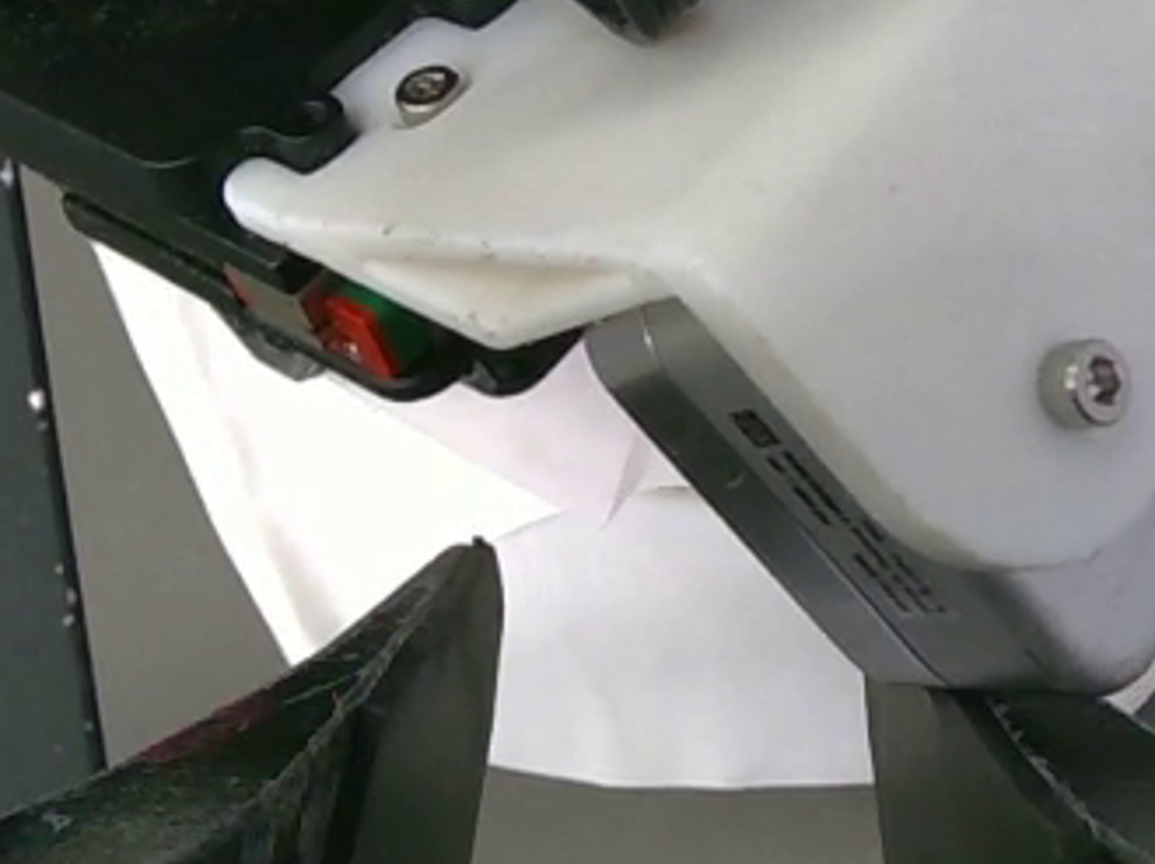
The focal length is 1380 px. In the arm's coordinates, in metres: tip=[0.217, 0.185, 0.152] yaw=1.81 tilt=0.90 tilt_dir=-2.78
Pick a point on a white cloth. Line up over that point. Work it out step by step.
White cloth: at (663, 669)
Going straight down, the gripper lands at: (788, 502)
Offset right in the image ≈ -0.026 m
Offset up in the image ≈ -0.037 m
Image right, in the arm's axes = (cos(yaw), sin(yaw)) = (cos(1.81), sin(1.81)) = (-0.237, 0.972)
Image up, in the arm's axes = (-sin(yaw), cos(yaw)) = (-0.972, -0.237)
Move = offset right × image right + offset up × image up = -0.026 × (-0.237, 0.972) + (-0.037) × (-0.972, -0.237) = (0.042, -0.017) m
Target = tip + move = (0.217, 0.185) + (0.042, -0.017) = (0.259, 0.168) m
Length of the move = √(0.042² + (-0.017)²) = 0.045 m
Lined up before the move (within 0.02 m)? 0.045 ≥ 0.02, so no
